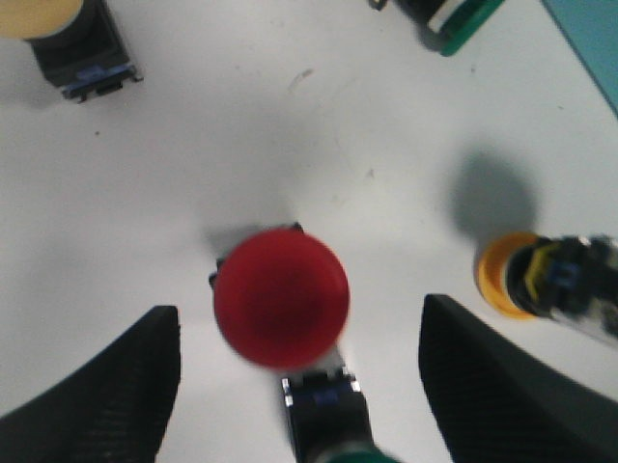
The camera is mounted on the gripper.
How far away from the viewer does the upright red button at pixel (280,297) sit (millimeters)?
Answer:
137
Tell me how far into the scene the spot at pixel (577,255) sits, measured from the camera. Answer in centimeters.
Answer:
17.0
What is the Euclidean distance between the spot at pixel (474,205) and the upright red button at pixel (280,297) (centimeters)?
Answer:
12.3
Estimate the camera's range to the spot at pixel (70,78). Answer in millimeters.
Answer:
177
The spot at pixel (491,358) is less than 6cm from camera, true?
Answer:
nope
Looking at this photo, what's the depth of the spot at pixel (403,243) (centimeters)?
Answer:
21.7
